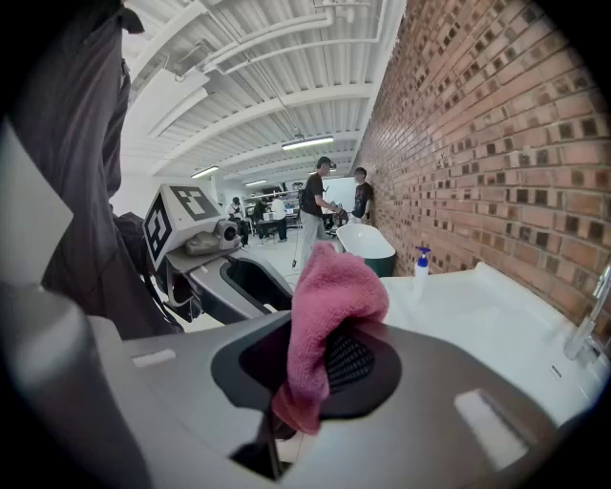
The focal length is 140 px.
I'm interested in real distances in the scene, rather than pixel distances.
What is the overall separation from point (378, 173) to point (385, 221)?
0.785 meters

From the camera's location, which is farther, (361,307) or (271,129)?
(271,129)

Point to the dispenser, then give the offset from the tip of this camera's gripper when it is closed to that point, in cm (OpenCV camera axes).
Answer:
[420,264], offset (34.9, 1.4, 26.6)

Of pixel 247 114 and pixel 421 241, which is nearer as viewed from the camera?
pixel 421 241

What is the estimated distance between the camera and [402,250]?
4.454 feet

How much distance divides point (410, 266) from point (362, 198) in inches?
72.20

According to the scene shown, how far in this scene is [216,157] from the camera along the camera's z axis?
3645mm

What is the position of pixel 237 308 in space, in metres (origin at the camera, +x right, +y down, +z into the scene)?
(-0.056, 0.053, 0.101)

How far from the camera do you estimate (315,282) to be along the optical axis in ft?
0.282

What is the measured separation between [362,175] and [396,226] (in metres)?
1.656

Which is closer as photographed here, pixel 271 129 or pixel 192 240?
pixel 192 240

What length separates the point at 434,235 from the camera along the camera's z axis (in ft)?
2.586

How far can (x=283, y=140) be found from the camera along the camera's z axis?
3565mm

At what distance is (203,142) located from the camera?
2695 mm

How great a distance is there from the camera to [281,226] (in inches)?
183.81

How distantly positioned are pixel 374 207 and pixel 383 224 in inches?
23.37

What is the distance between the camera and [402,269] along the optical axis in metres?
1.357

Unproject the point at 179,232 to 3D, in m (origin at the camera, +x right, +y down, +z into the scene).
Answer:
(-0.114, -0.008, 0.102)
